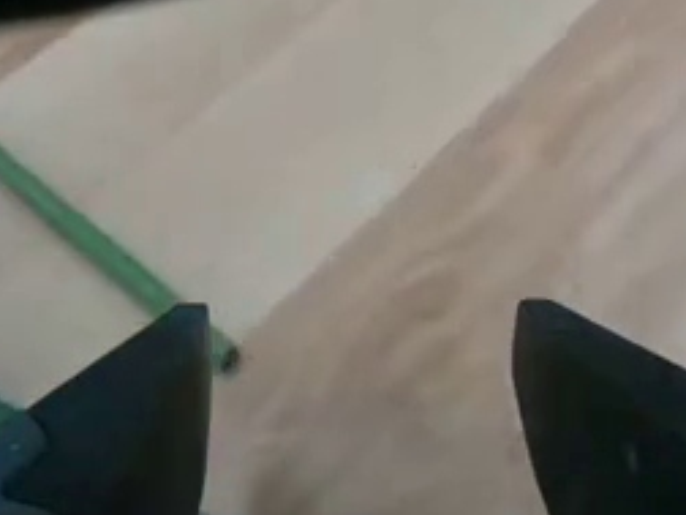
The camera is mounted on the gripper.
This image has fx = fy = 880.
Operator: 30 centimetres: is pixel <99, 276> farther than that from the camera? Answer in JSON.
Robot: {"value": false}
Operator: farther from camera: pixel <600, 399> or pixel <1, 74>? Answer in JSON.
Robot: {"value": "pixel <1, 74>"}
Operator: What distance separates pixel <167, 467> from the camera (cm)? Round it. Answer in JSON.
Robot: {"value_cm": 8}
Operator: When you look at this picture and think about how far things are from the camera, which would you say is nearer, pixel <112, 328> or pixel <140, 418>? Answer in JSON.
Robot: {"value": "pixel <140, 418>"}
